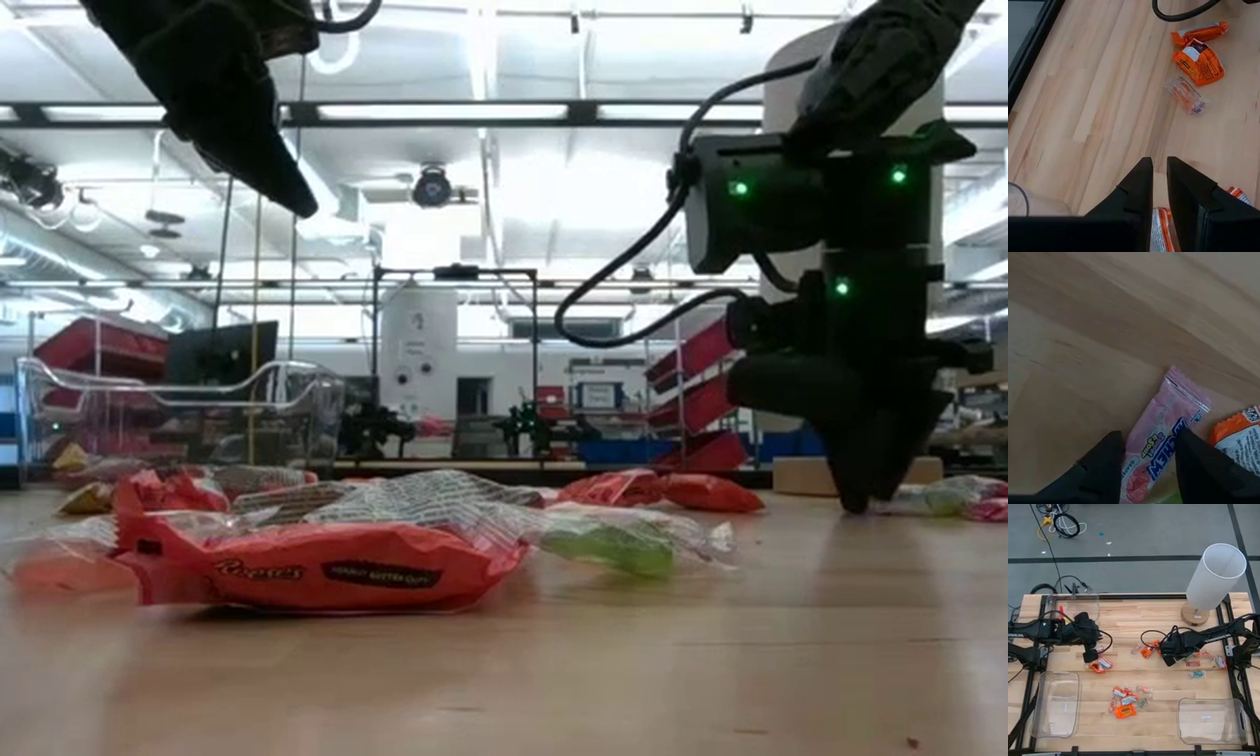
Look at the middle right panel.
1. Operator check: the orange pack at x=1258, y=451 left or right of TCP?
Right.
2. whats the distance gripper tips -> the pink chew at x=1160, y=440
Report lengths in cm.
Approximately 0.8 centimeters.
